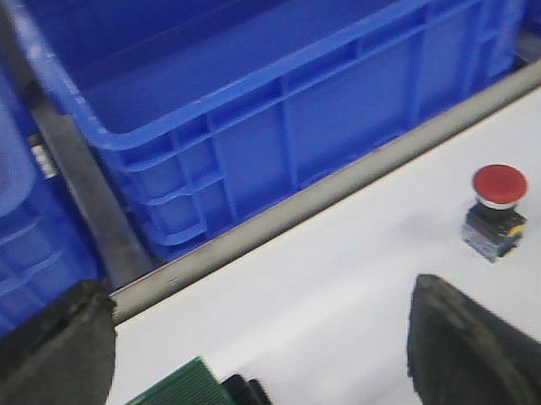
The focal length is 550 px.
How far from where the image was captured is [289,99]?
414 mm

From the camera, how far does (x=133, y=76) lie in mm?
625

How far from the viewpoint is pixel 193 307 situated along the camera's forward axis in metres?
0.475

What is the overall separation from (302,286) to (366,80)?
18.1 centimetres

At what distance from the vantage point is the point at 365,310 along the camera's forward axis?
447mm

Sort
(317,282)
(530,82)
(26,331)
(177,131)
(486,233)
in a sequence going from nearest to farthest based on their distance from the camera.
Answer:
(26,331) → (177,131) → (486,233) → (317,282) → (530,82)

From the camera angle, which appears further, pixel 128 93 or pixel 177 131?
pixel 128 93

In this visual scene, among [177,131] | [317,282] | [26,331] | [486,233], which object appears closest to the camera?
[26,331]

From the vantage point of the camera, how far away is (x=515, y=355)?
8.1 centimetres

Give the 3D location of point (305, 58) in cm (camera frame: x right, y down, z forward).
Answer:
(2.5, -10.2, 38.9)

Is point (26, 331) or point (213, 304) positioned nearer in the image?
point (26, 331)

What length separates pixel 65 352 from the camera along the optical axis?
91mm

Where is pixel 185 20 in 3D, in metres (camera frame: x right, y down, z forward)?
(-0.103, -0.221, 0.663)

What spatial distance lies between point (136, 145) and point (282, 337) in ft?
0.639

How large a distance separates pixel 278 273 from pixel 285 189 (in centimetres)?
7.6

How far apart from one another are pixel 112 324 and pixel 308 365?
33.0cm

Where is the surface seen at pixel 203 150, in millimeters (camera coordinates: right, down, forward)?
(-49, -38, 404)

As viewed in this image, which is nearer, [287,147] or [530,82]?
[287,147]

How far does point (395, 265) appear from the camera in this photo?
1.546ft

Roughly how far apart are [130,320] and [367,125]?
0.272 m

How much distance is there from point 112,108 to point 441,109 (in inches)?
13.64

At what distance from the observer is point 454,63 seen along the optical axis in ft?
1.661

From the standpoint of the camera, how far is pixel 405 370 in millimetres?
408
